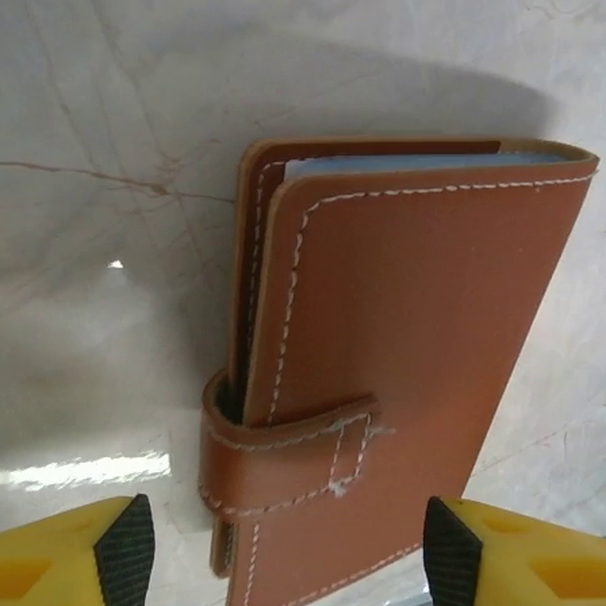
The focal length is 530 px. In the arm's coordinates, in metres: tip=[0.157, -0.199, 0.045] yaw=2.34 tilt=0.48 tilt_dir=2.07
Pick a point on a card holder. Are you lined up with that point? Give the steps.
Card holder: pixel (401, 391)
Spot straight below the gripper: (274, 501)
Error right in the image ≈ 0.028 m
Error up in the image ≈ 0.015 m
Image right, in the arm's axes = (cos(yaw), sin(yaw)) = (cos(2.34), sin(2.34)) = (-0.696, 0.718)
Image up, in the arm's axes = (-sin(yaw), cos(yaw)) = (-0.718, -0.696)
Move = error right × image right + error up × image up = 0.028 × (-0.696, 0.718) + 0.015 × (-0.718, -0.696) = (-0.030, 0.010) m
New position = tip + move = (0.157, -0.199) + (-0.030, 0.010) = (0.127, -0.189) m
Distance to move = √((-0.030)² + 0.010²) = 0.032 m
Lined up (within 0.02 m)? 0.032 ≥ 0.02, so no
